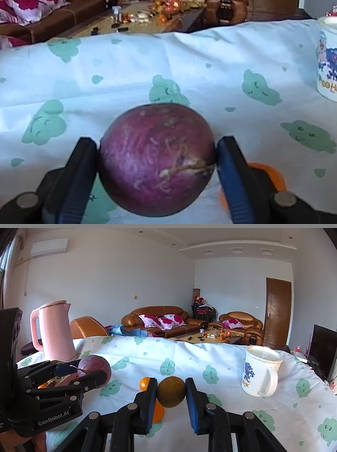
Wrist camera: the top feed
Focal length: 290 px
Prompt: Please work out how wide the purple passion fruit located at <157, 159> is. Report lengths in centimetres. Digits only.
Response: 4.5

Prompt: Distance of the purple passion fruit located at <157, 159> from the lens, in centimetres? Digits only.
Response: 9.8

